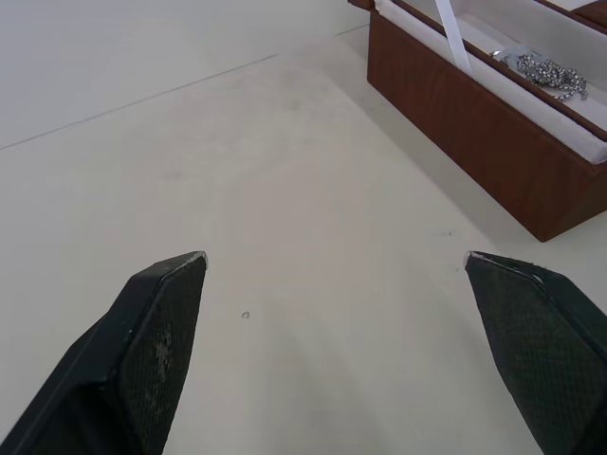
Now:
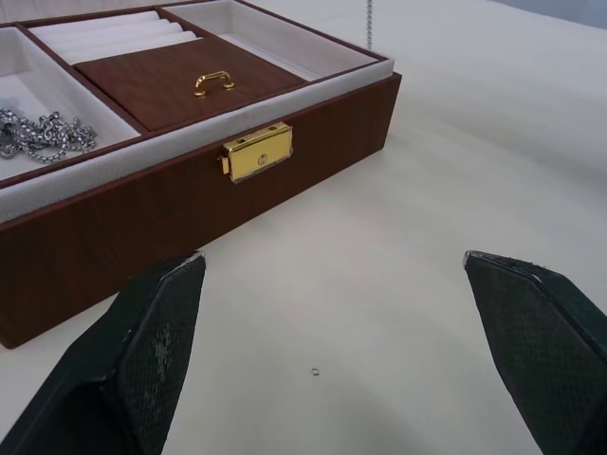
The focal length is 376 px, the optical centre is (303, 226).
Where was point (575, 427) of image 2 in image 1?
on the gripper
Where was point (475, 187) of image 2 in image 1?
out of view
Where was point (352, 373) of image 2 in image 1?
out of view
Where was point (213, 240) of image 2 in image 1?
out of view
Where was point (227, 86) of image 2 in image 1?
out of view
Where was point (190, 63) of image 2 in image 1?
out of view
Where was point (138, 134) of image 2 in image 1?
out of view
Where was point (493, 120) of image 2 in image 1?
out of view
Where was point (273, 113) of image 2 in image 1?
out of view
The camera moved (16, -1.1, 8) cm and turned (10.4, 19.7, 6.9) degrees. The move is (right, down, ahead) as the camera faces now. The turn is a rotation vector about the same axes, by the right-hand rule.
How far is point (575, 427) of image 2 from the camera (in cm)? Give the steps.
Same point in image 1: it moves with the camera, so can't triangulate
Depth ≈ 6.1 cm
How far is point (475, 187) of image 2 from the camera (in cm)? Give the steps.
Same point in image 1: out of view, so can't triangulate
Depth ≈ 22.6 cm
